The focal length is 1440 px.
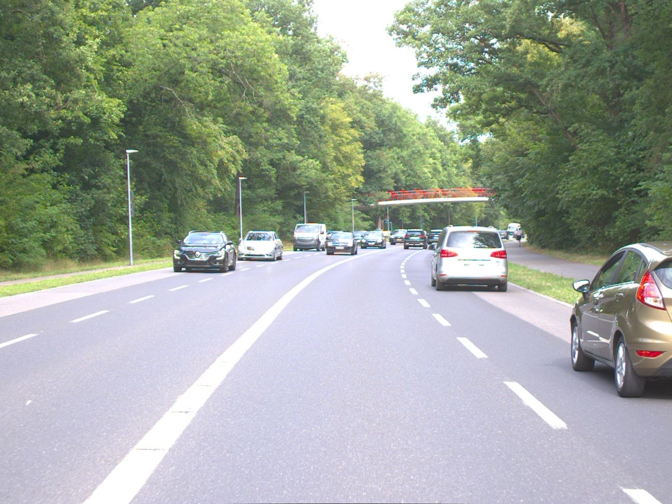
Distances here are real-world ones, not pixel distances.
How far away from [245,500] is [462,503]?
1229 mm

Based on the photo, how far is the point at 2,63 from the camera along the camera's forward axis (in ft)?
159

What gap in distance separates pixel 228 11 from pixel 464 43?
486 inches

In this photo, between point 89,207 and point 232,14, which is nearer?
point 89,207

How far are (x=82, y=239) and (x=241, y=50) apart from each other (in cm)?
1509

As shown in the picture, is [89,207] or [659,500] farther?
[89,207]

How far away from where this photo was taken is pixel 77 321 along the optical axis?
23066mm

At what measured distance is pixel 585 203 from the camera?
72.1 metres

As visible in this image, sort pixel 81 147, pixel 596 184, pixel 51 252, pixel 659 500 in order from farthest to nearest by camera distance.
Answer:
1. pixel 81 147
2. pixel 596 184
3. pixel 51 252
4. pixel 659 500

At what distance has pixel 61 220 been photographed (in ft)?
189

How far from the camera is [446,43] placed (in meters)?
74.6

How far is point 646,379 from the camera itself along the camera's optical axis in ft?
42.0

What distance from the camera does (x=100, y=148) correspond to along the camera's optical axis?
73176 mm

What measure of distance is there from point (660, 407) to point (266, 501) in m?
5.47

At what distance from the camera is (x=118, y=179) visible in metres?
67.4

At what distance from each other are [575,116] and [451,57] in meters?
7.05

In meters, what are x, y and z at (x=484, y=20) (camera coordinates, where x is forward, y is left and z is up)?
(71.76, -7.40, 11.46)

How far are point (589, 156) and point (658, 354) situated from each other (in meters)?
53.3

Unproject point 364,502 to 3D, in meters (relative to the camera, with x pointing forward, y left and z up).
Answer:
(8.02, -0.16, -1.39)

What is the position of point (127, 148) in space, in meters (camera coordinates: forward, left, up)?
(74.48, 10.76, 5.34)

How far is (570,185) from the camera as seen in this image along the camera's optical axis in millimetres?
75377

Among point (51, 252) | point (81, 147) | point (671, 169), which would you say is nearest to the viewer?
point (51, 252)

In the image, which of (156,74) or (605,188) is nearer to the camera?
(605,188)
